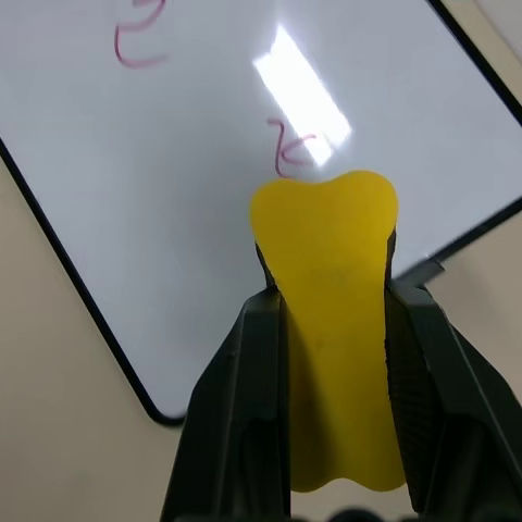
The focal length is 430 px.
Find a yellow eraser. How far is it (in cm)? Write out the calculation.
Pixel: (333, 326)
Edges: (323, 181), (331, 480)
Size in the image = sqrt((331 - 323)^2 + (480 - 181)^2) = 299 px
Real size ≈ 6.3 cm
Distance from the camera = focal length * real size / size in the image = 430 * 6.3 / 299 = 9.1 cm
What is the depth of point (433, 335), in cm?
7.1
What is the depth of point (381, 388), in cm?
8.4
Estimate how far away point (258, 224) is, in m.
0.095
